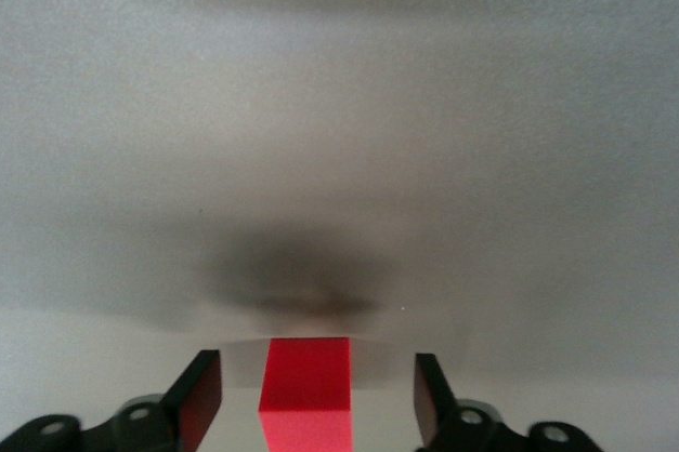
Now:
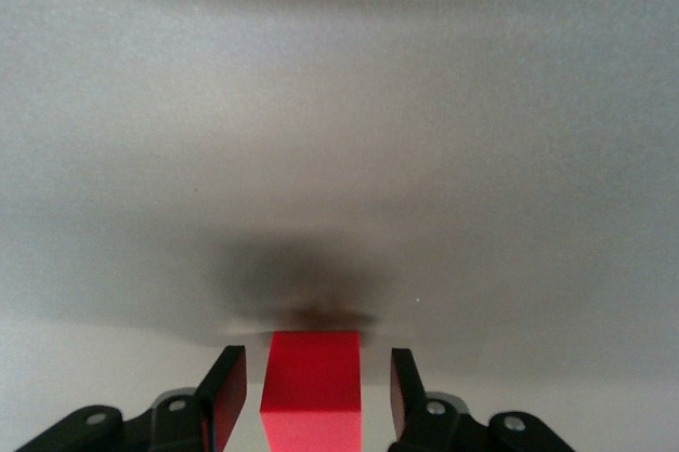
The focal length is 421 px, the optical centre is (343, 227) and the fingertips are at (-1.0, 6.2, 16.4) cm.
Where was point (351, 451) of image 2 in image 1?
[343, 449]
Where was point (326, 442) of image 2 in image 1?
[319, 441]
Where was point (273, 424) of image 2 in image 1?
[270, 423]
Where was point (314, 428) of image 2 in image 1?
[308, 427]
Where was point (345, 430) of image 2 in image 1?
[337, 429]
